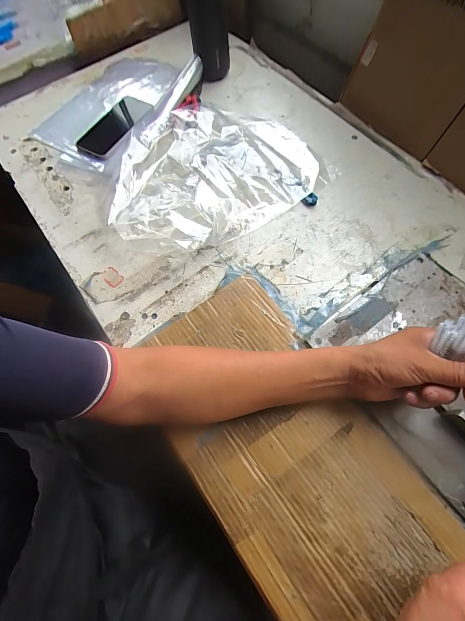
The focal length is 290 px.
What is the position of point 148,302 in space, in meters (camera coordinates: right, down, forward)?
(-0.126, -0.012, 0.436)

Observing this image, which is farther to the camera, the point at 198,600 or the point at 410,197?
the point at 410,197

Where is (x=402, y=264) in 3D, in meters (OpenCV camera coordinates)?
(0.250, -0.067, 0.427)

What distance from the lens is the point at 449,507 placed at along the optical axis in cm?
31.3

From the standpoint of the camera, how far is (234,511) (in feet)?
1.068

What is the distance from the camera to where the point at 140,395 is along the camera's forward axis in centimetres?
30.8

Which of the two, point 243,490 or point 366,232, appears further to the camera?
point 366,232

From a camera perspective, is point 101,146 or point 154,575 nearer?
point 154,575

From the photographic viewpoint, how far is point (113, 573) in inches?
13.49

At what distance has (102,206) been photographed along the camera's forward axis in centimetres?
51.1

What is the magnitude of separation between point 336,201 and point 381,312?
0.706 feet

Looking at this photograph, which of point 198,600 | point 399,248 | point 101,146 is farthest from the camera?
point 101,146

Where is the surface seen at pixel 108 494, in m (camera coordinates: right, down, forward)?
(-0.158, 0.234, 0.370)

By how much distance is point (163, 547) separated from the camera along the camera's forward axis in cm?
37.4

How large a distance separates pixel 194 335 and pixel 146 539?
26.6cm

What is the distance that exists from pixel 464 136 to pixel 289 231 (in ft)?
1.111

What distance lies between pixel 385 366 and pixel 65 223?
53.5cm

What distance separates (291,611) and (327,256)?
16.82 inches

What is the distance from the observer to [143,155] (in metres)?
0.499

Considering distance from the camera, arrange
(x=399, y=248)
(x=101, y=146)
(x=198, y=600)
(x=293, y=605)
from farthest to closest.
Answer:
(x=101, y=146) → (x=399, y=248) → (x=198, y=600) → (x=293, y=605)

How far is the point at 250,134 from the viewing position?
550 millimetres

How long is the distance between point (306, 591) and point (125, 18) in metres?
1.126

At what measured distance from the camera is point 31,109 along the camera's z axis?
63.7 centimetres
